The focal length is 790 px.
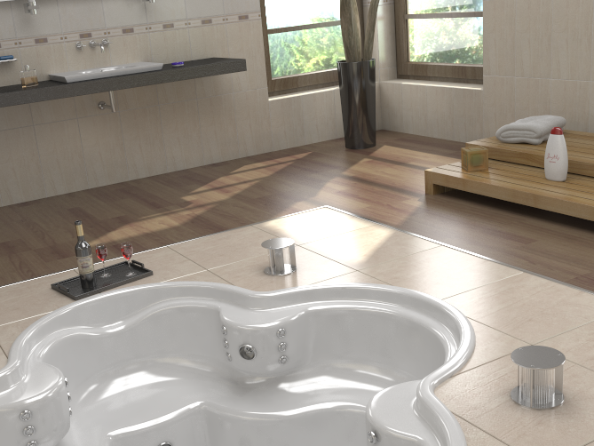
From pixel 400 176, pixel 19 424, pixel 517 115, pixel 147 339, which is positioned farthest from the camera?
pixel 517 115

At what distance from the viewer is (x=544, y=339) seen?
2692 millimetres

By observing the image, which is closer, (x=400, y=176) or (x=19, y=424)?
(x=19, y=424)

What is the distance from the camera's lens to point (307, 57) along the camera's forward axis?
649 centimetres

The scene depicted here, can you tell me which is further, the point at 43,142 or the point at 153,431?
the point at 43,142

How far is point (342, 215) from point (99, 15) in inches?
91.1

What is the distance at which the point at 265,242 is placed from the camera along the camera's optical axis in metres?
3.57

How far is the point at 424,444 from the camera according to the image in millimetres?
2229

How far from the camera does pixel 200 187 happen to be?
17.4 feet

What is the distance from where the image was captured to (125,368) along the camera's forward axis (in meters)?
3.44

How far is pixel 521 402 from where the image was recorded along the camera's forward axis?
7.56 ft

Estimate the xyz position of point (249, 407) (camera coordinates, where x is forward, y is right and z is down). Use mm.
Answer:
(3184, -192, 753)

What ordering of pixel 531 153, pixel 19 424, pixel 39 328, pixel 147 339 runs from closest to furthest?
1. pixel 19 424
2. pixel 39 328
3. pixel 147 339
4. pixel 531 153

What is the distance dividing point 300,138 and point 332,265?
2.93m

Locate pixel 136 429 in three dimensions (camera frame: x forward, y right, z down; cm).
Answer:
(311, -64, 83)

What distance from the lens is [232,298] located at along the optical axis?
334cm

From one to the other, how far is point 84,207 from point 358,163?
75.3 inches

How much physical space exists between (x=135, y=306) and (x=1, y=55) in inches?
97.3

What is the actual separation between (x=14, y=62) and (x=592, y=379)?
4.14 meters

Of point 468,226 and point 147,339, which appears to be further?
point 468,226

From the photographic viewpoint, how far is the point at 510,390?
2.38 meters

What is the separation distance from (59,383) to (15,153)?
286 cm

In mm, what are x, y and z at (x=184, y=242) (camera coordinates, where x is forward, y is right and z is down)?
(4116, -593, 101)
